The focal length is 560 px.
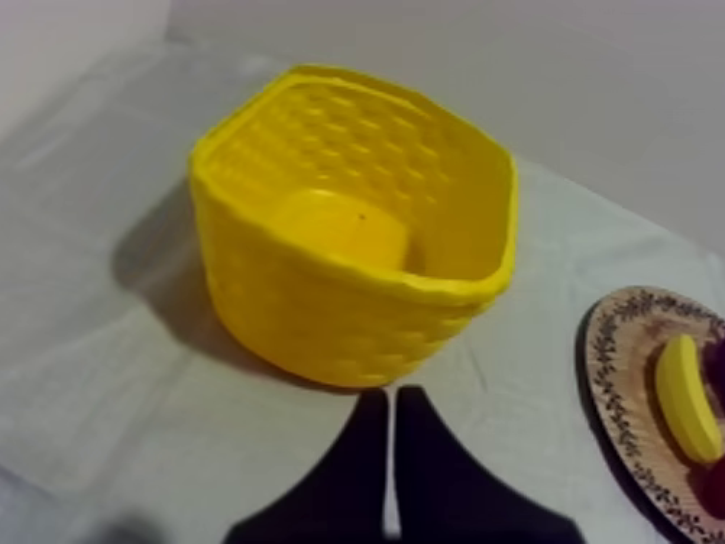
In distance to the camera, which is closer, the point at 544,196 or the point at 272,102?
the point at 272,102

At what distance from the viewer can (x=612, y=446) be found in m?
0.365

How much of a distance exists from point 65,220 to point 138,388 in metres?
0.160

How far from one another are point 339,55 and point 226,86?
15.1 centimetres

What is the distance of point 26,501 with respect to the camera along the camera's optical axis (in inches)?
9.03

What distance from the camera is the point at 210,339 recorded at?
344mm

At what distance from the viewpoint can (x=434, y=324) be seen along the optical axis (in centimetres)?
28.9

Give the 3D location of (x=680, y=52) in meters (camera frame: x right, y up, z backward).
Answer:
(0.382, 0.267, -0.559)

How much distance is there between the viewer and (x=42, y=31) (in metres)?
0.435

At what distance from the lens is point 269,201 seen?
17.41 inches

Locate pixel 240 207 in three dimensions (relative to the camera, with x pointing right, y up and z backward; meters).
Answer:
(-0.058, 0.031, -0.261)

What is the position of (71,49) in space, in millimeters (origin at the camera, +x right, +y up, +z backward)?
(-304, 231, -493)

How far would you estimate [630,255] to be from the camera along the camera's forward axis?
0.582 metres

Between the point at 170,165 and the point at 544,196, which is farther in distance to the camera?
the point at 544,196

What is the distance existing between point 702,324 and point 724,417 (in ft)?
0.374

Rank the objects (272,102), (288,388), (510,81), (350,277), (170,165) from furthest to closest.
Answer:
(510,81) → (170,165) → (272,102) → (288,388) → (350,277)

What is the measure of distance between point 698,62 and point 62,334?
709mm

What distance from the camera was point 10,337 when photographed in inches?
11.64

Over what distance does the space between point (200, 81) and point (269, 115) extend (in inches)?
9.71

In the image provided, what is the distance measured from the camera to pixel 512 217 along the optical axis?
0.336 meters

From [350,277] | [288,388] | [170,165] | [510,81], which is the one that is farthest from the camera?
[510,81]

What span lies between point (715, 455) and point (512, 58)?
48.5 cm
